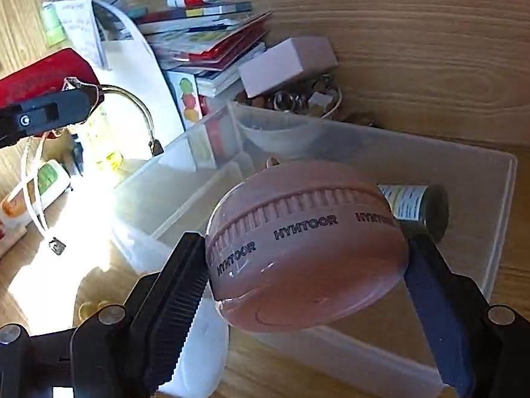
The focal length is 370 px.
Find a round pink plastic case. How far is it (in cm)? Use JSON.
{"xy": [304, 244], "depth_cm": 9.0}
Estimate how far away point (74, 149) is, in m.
0.454
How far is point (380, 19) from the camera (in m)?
0.342
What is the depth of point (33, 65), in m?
0.186
